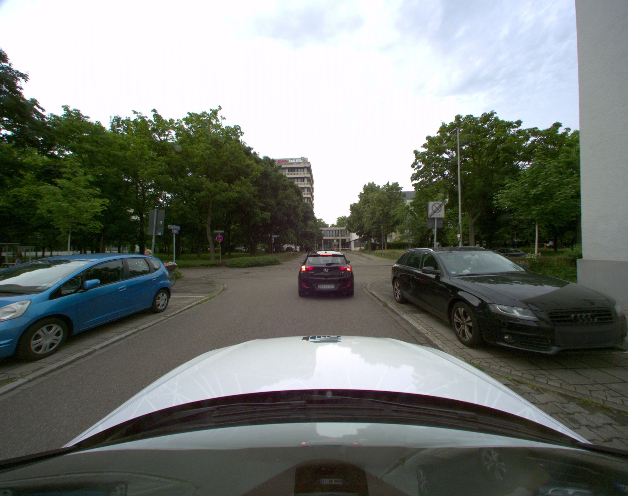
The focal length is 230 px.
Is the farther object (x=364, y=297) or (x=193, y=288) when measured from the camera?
(x=193, y=288)

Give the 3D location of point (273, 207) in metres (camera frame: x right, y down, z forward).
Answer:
(-4.91, -4.27, 25.90)

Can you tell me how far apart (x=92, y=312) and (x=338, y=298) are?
5.51m

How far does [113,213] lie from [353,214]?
3544 centimetres

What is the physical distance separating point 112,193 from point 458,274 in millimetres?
29649

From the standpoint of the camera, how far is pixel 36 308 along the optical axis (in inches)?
136

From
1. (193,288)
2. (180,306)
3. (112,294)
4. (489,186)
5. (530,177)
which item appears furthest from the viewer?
(489,186)

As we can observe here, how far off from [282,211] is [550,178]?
69.5ft

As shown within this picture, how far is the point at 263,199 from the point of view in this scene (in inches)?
1056

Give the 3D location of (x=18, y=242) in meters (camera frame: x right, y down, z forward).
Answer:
(-36.77, -0.51, 28.78)

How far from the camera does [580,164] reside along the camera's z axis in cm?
560

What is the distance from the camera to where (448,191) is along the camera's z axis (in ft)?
74.8

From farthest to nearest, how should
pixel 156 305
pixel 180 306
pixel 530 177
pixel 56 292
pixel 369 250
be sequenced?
pixel 369 250 > pixel 530 177 > pixel 180 306 > pixel 156 305 > pixel 56 292

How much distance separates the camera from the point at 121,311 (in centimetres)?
488

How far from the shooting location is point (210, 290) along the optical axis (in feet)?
31.1

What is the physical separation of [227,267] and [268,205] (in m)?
8.28

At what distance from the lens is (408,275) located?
5.60 m

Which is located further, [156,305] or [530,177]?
[530,177]

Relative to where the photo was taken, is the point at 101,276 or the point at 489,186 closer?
the point at 101,276

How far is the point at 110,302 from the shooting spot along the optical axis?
15.0 feet

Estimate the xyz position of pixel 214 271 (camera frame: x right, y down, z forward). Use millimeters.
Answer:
(-7594, 1778, 17228)

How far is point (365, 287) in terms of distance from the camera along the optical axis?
9.28m

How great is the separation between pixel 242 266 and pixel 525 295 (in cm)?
2051
